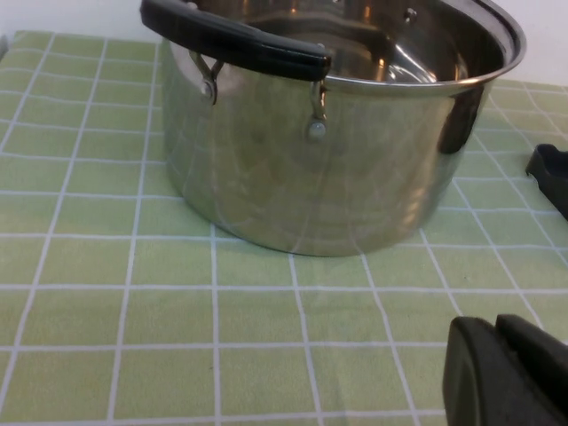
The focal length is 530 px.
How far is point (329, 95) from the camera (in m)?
0.253
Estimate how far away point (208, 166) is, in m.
0.316
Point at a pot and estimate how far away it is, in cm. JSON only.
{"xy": [328, 151], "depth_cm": 28.0}
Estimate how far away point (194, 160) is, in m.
0.323
